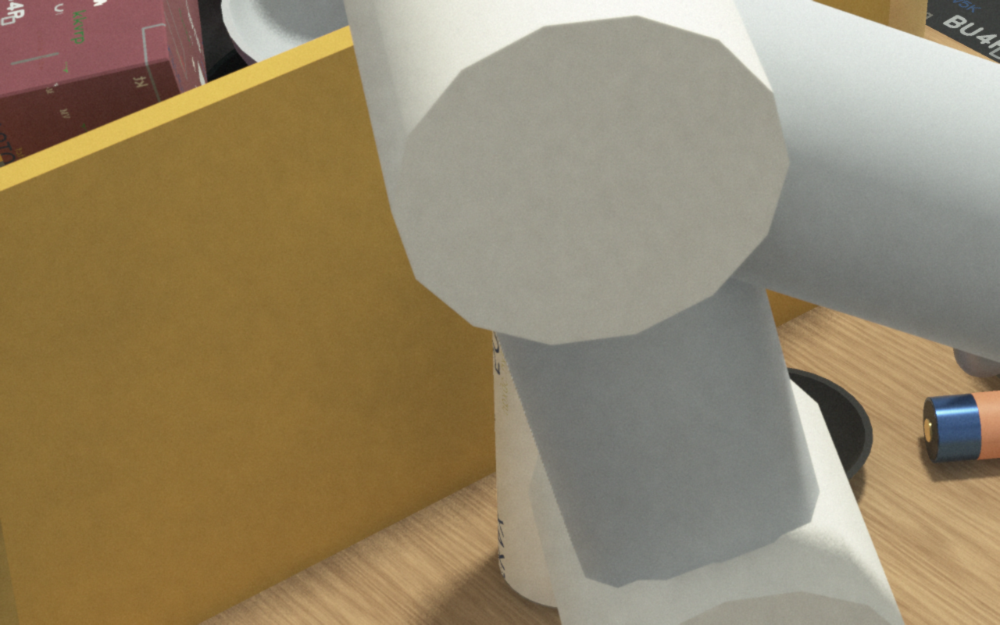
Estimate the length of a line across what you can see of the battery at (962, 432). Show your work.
Physical size ≈ 2.6 cm
Edge pixels: (960, 394), (965, 460)
Size in pixels = √((965 - 960)² + (460 - 394)²) = 66 px
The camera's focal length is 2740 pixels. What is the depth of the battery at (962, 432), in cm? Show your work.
Depth = focal length × physical size / size in pixels = 2740 × 2.6 / 66 = 107.9 cm
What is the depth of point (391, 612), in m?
1.013
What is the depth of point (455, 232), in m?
0.659
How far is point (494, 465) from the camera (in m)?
1.069
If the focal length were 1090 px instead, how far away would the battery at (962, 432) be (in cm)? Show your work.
Depth = focal length × physical size / size in pixels = 1090 × 2.6 / 66 = 42.9 cm
